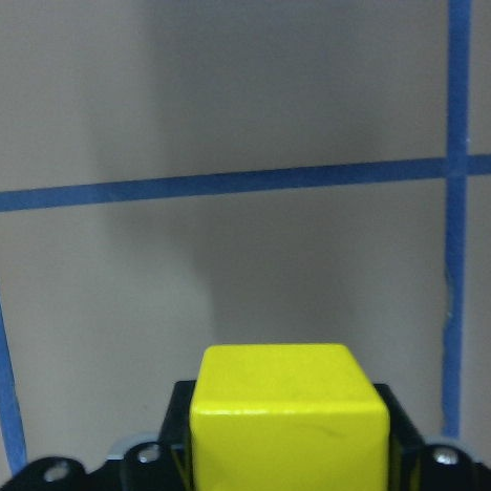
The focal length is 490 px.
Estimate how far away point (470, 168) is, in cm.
24.1
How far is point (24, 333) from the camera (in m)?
0.263
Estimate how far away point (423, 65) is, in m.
0.232
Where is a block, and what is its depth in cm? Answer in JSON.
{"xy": [290, 420], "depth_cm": 12.6}
